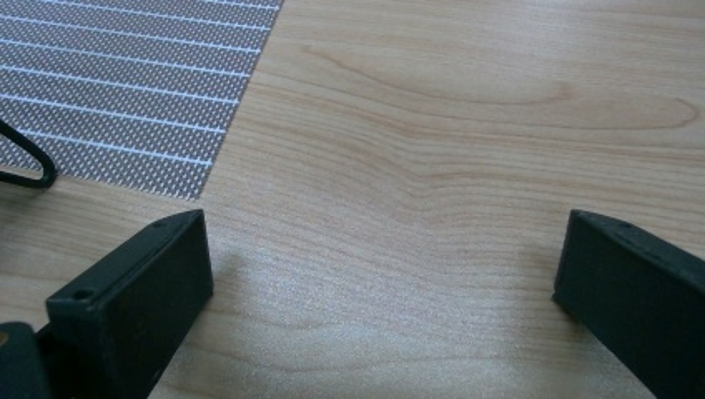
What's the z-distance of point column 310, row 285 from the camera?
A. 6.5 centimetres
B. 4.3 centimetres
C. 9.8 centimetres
C. 9.8 centimetres

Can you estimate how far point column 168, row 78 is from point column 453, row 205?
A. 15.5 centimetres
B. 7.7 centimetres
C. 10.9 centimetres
C. 10.9 centimetres

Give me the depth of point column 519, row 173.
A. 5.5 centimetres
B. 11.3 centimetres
B. 11.3 centimetres

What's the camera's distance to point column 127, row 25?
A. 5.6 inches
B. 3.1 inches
A. 5.6 inches

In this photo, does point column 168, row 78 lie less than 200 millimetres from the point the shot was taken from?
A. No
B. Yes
B. Yes

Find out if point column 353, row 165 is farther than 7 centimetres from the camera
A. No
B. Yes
B. Yes

